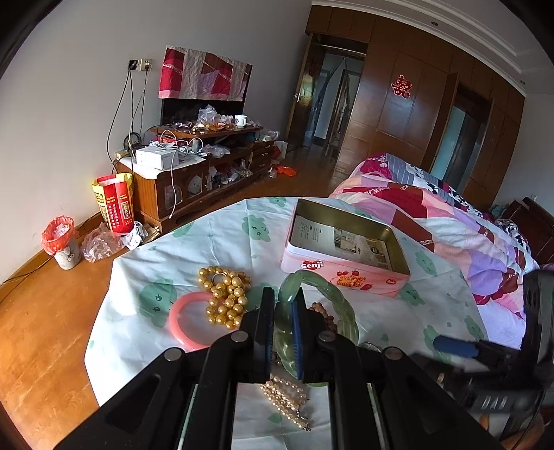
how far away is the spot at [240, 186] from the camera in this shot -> approx. 1.83m
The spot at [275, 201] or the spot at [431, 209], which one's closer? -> the spot at [275, 201]
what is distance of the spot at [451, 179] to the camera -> approx. 2.67m
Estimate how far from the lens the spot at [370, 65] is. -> approx. 2.20m
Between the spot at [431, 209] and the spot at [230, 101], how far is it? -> approx. 1.68m
